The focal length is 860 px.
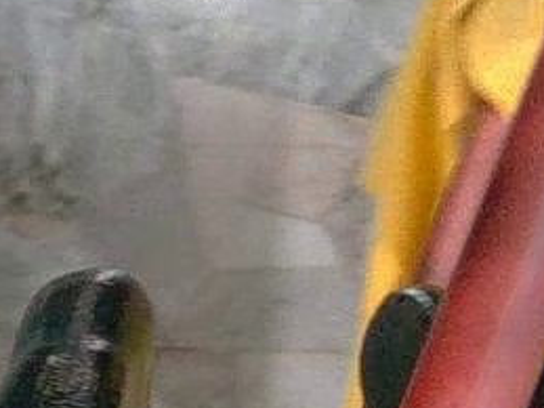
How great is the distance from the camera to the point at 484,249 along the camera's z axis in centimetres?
7.4

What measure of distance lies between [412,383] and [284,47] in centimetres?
126.3

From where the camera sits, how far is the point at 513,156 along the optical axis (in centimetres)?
7.9

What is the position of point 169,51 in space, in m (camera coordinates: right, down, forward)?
(-0.160, -0.233, 1.333)

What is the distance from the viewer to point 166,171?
3.796ft

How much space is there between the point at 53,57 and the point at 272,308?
61.6 cm

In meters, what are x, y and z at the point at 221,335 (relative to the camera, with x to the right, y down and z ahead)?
(-0.058, 0.150, 0.971)

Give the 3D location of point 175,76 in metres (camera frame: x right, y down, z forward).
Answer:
(-0.146, -0.188, 1.291)

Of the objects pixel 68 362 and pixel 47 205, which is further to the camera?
pixel 47 205

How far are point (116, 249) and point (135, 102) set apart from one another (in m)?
0.28

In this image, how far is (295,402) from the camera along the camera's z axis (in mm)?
914

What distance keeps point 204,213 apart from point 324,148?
7.32 inches

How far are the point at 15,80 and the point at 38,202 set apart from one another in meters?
0.28

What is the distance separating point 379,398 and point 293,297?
92.2 centimetres

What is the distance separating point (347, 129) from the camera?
117.3 centimetres

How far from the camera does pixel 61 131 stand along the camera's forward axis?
1.24 metres

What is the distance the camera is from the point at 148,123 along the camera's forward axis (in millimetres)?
1228

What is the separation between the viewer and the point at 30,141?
1.23 m

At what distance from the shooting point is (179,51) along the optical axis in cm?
133.1
